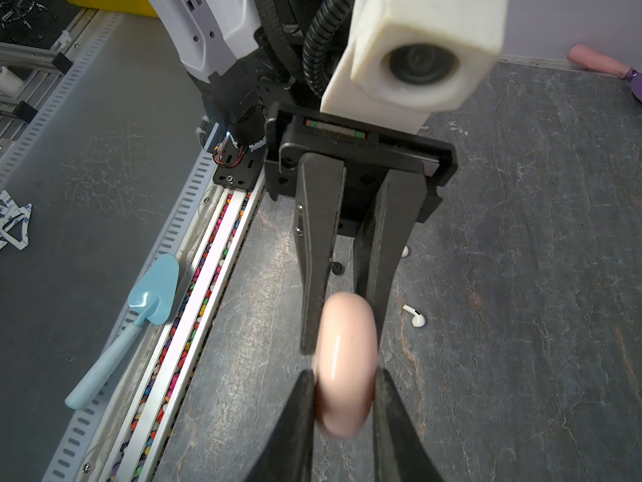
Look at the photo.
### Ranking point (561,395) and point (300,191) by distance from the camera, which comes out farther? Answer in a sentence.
Measured from the camera, the farther of point (561,395) and point (300,191) is point (561,395).

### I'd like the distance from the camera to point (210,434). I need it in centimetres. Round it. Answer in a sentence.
Seen from the camera, point (210,434) lies at a depth of 35 centimetres.

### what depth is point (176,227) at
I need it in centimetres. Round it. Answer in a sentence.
The camera is separated from point (176,227) by 45 centimetres.

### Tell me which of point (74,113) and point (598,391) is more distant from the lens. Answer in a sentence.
Comparing point (74,113) with point (598,391), the object at greater depth is point (74,113).

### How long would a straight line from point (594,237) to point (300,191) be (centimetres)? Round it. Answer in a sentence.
distance from point (594,237) to point (300,191) is roughly 45 centimetres

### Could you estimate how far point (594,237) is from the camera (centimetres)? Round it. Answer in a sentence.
The range from the camera to point (594,237) is 35 centimetres.

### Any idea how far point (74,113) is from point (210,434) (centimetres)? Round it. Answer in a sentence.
distance from point (74,113) to point (210,434) is roughly 61 centimetres

